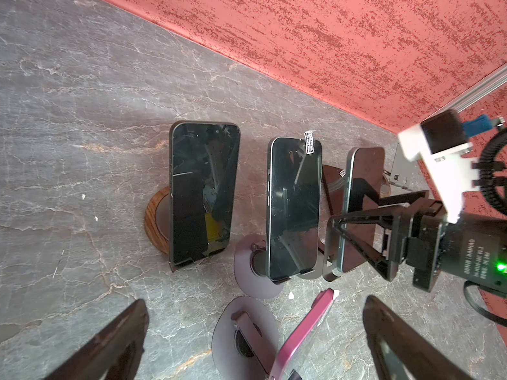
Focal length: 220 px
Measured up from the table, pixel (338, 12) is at 172 mm.
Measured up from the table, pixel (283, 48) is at 58 mm.
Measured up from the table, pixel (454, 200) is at 212 mm.
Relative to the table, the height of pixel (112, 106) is 0 mm.
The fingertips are 189 mm off the table.
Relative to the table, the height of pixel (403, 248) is 170 mm.
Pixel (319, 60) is 74 mm above the table.
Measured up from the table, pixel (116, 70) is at 0 mm.
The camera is 284 mm above the table.
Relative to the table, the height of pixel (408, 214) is 189 mm.
